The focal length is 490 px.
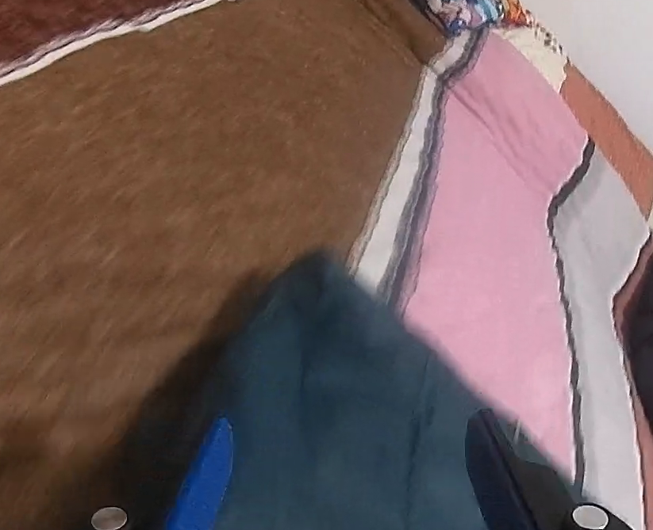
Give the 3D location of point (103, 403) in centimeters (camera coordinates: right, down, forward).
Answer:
(-10.9, 6.5, 21.4)

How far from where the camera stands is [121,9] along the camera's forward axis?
0.350 meters

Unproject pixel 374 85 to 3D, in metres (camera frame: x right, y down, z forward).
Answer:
(0.063, -0.246, 0.638)

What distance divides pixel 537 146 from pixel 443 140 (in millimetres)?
400

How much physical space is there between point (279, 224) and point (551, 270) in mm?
611

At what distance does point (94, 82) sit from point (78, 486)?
257 mm

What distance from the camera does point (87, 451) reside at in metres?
0.197

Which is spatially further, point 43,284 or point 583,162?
point 583,162

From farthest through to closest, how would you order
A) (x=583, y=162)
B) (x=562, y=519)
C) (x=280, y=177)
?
1. (x=583, y=162)
2. (x=280, y=177)
3. (x=562, y=519)

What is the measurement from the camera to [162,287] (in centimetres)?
26.9

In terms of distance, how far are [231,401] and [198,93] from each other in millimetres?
257

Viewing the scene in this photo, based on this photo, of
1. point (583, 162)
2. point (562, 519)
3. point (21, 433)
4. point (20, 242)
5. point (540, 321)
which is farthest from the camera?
point (583, 162)

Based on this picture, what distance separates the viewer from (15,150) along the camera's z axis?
0.236 meters

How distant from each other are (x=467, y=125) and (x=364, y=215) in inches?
20.32

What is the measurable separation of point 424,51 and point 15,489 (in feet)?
3.046

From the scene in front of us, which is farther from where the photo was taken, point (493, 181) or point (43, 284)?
point (493, 181)

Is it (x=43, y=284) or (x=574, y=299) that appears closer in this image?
(x=43, y=284)

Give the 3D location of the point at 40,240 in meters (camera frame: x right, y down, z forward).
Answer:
(-0.150, -0.016, 0.228)

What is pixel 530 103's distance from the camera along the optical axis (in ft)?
3.182

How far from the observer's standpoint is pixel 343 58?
2.017ft

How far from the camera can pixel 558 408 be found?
21.37 inches

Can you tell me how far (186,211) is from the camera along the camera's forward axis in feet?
1.007

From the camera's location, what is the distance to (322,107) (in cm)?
49.8
